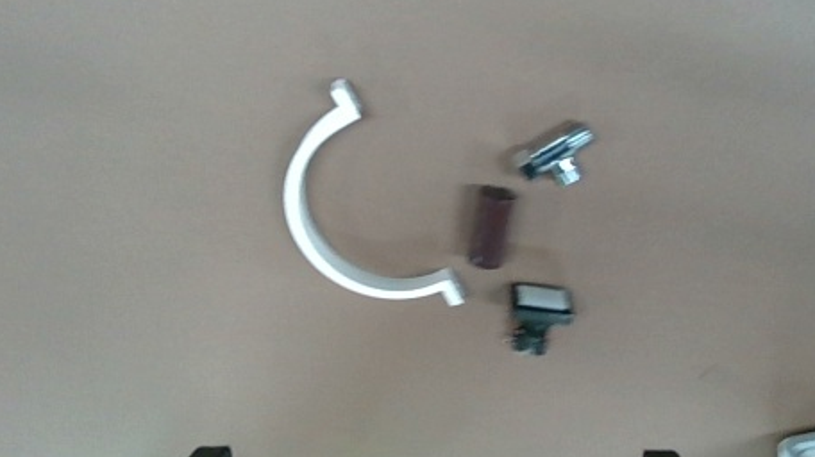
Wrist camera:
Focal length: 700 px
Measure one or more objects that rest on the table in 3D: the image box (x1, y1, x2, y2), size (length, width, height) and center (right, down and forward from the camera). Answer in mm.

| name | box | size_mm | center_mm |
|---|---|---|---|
| white curved plastic part | [282, 80, 465, 305] | [193, 98, 18] | [-39, -8, 552] |
| dark brown cylinder | [468, 186, 517, 270] | [64, 28, 24] | [65, -4, 544] |
| black plastic part | [509, 282, 576, 355] | [68, 48, 32] | [110, 74, 572] |

